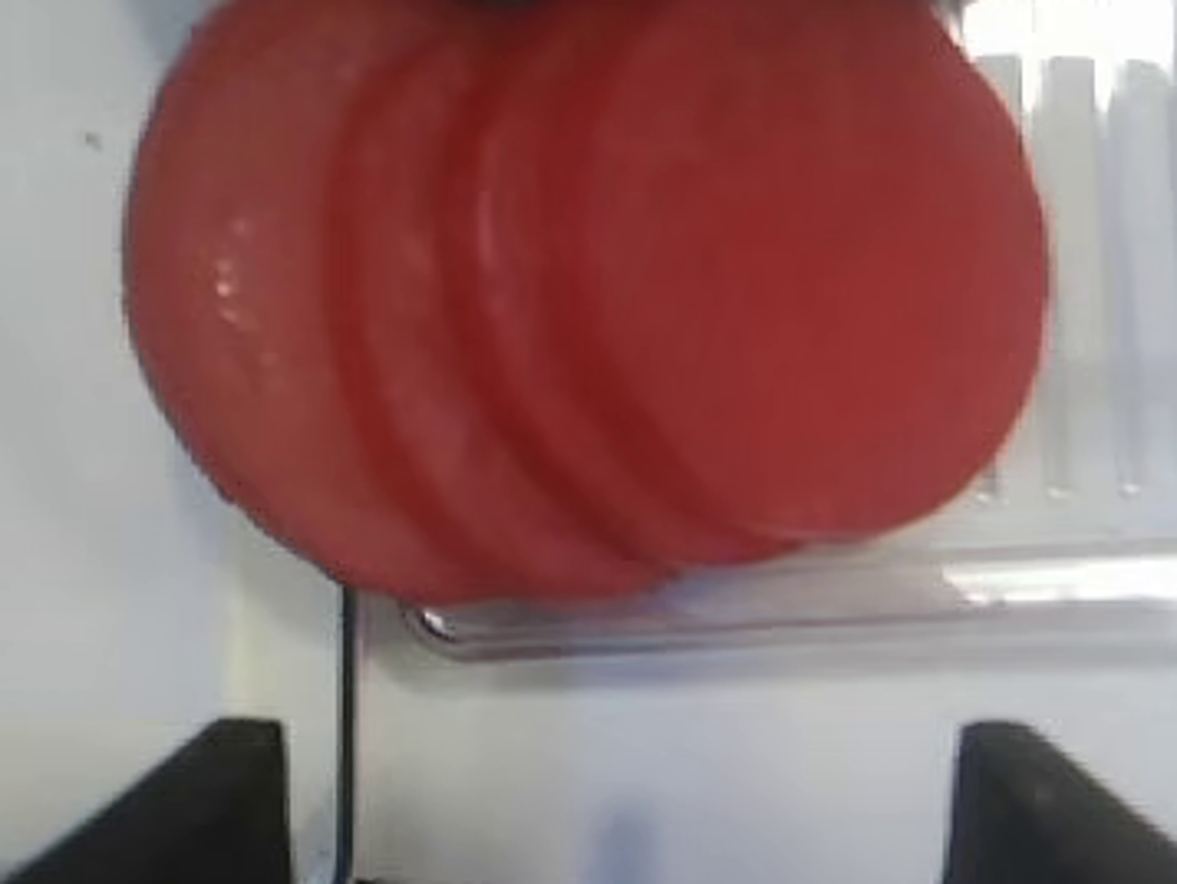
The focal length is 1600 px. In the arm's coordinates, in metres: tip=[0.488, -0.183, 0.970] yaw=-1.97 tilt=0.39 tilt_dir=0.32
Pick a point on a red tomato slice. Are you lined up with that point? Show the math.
Red tomato slice: at (229, 196)
Going straight down, the gripper lands at: (840, 595)
Error right in the picture ≈ -0.064 m
Error up in the picture ≈ 0.056 m
Picture right, in the arm's axes = (cos(yaw), sin(yaw)) = (cos(-1.97), sin(-1.97)) = (-0.389, -0.921)
Picture up, in the arm's axes = (-sin(yaw), cos(yaw)) = (0.921, -0.389)
Move = error right * picture right + error up * picture up = -0.064 * (-0.389, -0.921) + 0.056 * (0.921, -0.389) = (0.076, 0.037) m
New position = tip + move = (0.488, -0.183) + (0.076, 0.037) = (0.564, -0.146) m
Length of the move = sqrt(0.076^2 + 0.037^2) = 0.085 m
Lined up (within 0.02 m)? 0.085 >= 0.02, so no
